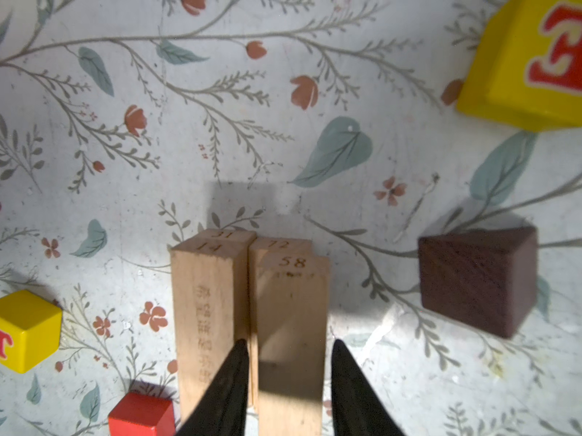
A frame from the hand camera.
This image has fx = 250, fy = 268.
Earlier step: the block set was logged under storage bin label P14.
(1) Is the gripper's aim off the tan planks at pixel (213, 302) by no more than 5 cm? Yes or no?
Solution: Yes
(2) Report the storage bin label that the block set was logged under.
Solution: The block set was logged under storage bin label P14.
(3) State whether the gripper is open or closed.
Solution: Partly open
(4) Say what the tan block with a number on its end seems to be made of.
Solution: It seems to be made of wood.
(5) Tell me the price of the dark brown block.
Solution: Can't tell from the photo
